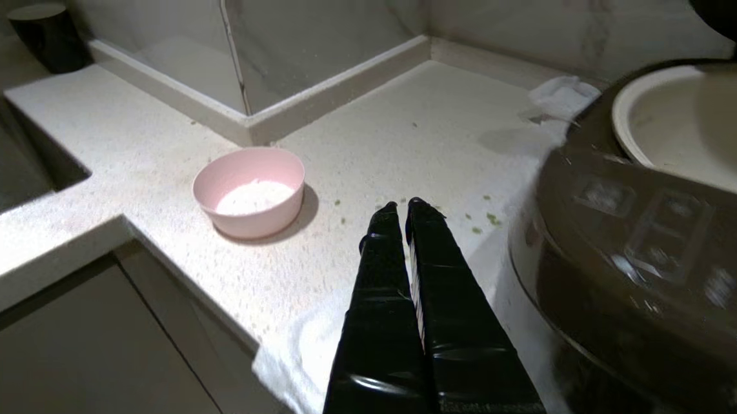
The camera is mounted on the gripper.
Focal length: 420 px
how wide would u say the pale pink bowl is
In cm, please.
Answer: The true width of the pale pink bowl is 12.1cm.
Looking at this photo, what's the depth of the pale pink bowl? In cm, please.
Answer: The range from the camera to the pale pink bowl is 49.8cm.
